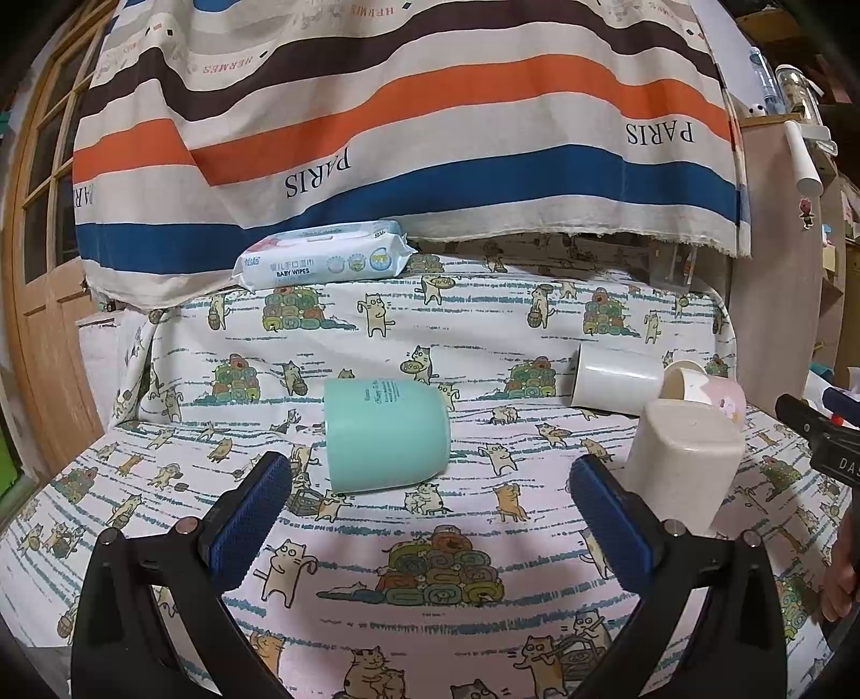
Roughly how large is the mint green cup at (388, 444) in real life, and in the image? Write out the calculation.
Physical size ≈ 8.2 cm
Edges: (385, 379), (390, 487)
Size in the image = √((390 - 385)² + (487 - 379)²) = 108 px
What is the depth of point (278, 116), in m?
0.314
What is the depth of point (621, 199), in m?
0.350
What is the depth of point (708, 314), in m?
0.419
